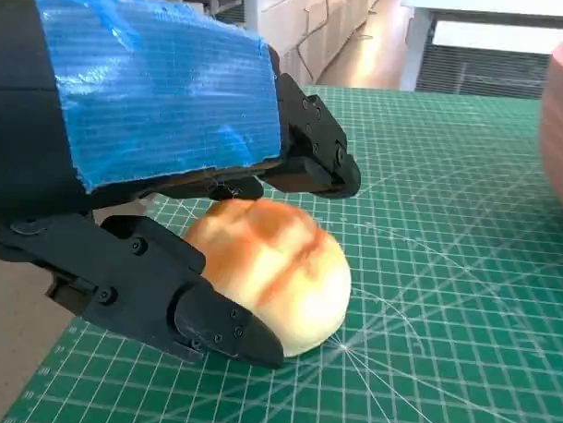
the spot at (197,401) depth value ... 139 mm
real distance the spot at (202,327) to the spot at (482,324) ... 144 mm
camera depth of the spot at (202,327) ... 90 mm
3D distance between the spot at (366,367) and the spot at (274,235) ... 70 mm
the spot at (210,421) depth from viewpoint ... 133 mm
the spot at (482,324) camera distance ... 171 mm
